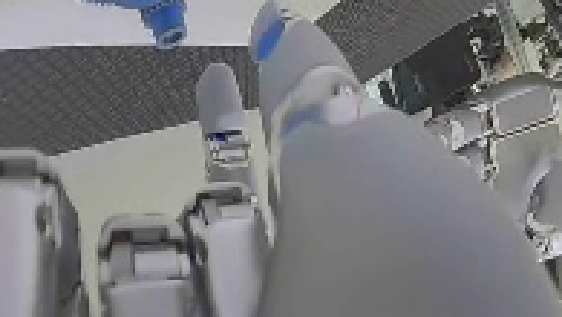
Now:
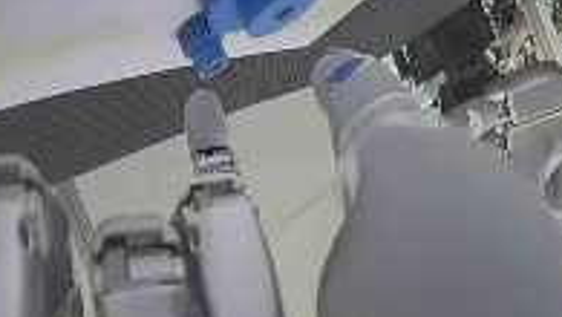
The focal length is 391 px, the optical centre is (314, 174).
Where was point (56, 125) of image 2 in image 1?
[15, 92]
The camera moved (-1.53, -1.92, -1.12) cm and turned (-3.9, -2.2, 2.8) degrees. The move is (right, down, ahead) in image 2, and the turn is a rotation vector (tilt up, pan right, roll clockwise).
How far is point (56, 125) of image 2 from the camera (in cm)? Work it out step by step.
Match in image 1: (15, 92)
Lens distortion: too large to triangulate
Depth by eye ≈ 19.7 cm
